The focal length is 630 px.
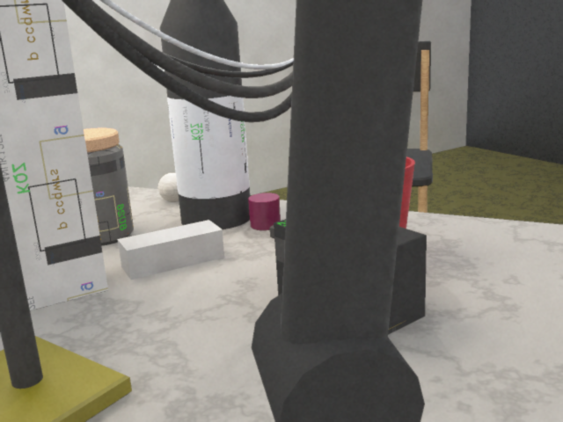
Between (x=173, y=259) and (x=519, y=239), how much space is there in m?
0.362

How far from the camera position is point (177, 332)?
1.689ft

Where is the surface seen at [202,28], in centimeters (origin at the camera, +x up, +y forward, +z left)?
(19.5, 67.4, 8.4)

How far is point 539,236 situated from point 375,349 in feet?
1.643

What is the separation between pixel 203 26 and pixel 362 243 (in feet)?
1.655

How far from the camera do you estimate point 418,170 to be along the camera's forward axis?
6.762 feet

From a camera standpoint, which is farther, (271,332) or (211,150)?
(211,150)

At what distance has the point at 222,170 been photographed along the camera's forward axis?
2.381 ft

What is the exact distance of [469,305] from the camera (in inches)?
20.94

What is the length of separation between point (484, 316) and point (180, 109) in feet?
1.294

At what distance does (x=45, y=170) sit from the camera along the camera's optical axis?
54.4cm

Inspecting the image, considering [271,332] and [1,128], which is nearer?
[271,332]

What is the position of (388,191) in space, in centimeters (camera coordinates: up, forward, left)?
(0.7, 22.8, -3.9)

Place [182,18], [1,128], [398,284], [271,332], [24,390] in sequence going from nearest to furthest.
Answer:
[271,332] < [24,390] < [398,284] < [1,128] < [182,18]

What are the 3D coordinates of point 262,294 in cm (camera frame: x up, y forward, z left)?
(-7.6, 57.3, 1.7)

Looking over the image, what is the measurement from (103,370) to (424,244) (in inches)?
10.13

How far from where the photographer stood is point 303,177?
0.228 m

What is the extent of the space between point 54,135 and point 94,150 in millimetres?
142

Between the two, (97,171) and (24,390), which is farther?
(97,171)

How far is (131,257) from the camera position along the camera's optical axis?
0.615 metres

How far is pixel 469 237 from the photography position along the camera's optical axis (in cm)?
67.9

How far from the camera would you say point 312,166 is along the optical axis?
22.5cm

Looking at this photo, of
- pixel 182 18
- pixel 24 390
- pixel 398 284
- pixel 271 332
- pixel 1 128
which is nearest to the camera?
pixel 271 332
